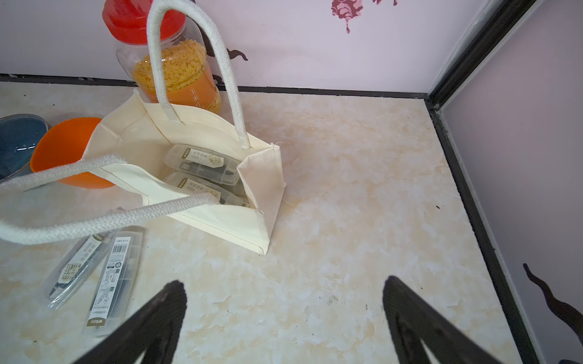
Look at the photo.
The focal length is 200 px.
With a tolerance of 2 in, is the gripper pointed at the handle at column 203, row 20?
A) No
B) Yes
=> A) No
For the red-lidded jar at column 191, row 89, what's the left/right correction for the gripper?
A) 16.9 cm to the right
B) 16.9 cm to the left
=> B) 16.9 cm to the left
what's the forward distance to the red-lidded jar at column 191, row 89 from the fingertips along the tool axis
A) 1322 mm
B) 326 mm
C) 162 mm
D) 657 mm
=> B) 326 mm
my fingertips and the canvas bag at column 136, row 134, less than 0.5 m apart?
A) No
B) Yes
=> B) Yes
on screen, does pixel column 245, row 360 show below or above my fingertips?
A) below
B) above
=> A) below
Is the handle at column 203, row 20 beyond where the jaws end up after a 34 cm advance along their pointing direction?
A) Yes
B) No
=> B) No
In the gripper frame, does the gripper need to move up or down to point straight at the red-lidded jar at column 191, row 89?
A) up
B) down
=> A) up
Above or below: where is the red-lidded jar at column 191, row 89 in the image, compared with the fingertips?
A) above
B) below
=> A) above
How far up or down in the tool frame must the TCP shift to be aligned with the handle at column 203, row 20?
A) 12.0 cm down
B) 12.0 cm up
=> B) 12.0 cm up
